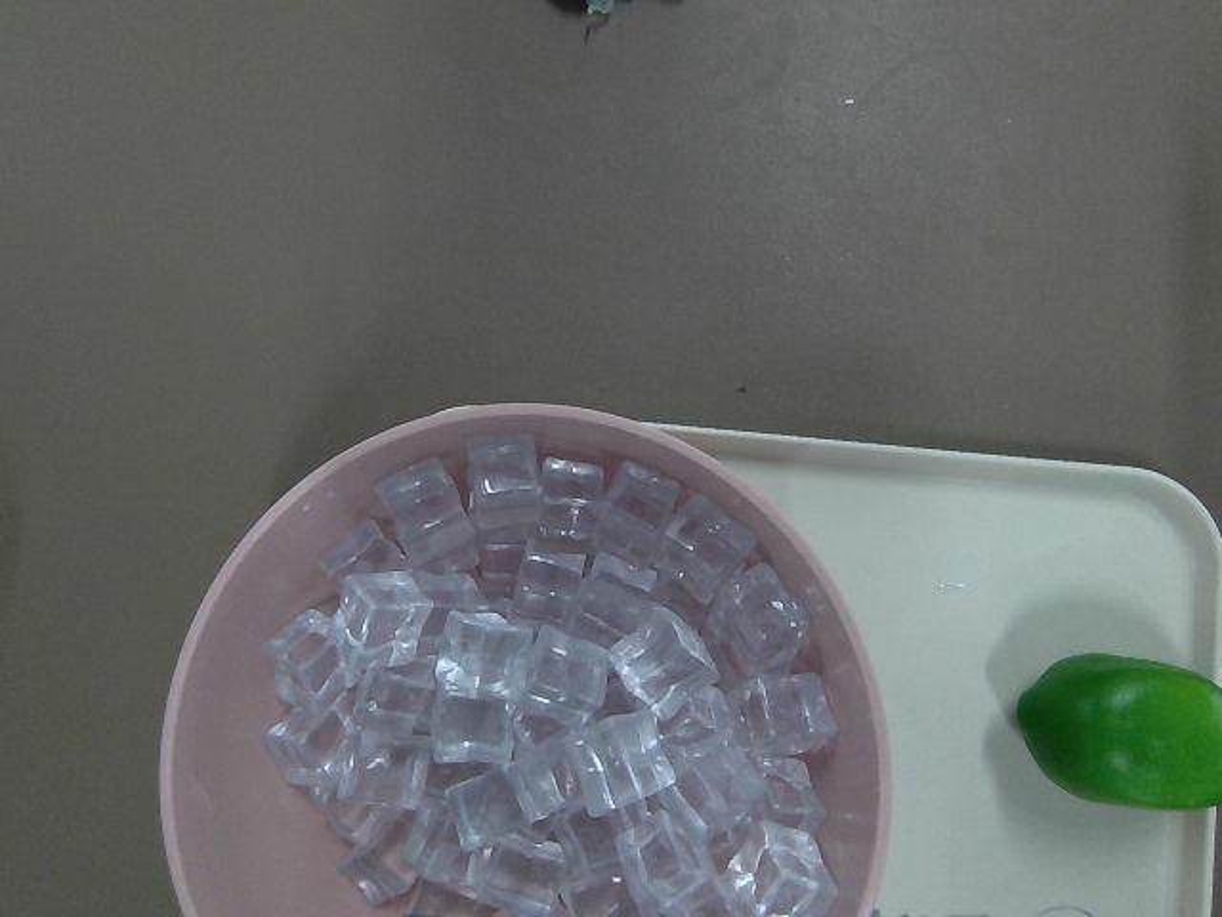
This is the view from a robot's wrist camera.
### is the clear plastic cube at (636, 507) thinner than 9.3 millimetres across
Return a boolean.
false

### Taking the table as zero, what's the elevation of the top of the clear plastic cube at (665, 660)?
68 millimetres

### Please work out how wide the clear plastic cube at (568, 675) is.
25 millimetres

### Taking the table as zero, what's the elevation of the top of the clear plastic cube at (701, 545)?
79 millimetres

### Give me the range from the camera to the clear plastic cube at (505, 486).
268 millimetres

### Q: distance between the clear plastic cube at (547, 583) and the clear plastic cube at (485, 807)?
72 millimetres

